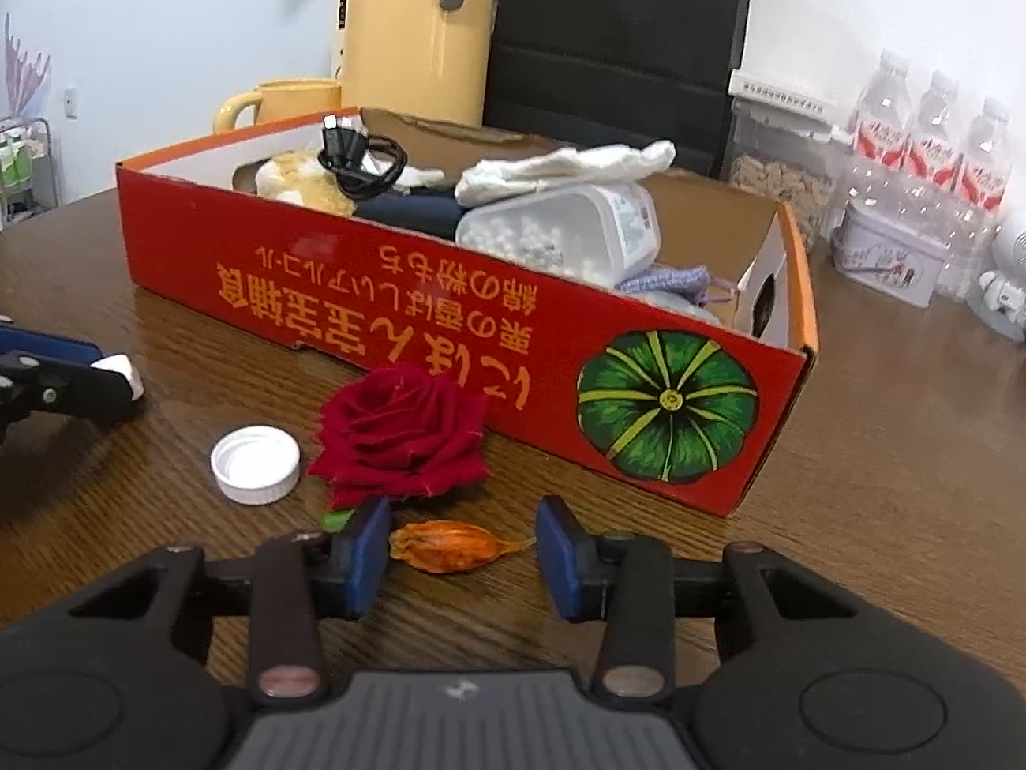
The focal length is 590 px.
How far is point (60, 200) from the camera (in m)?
1.466
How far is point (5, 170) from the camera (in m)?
1.210
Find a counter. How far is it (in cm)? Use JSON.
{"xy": [935, 551], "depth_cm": 17.8}
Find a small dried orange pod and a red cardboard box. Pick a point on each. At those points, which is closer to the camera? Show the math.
Small dried orange pod: pixel (454, 547), depth ≈ 15.9 cm
Red cardboard box: pixel (431, 306), depth ≈ 20.4 cm
Compare the depths: 15.9 < 20.4
Answer: small dried orange pod
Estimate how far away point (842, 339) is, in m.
0.335
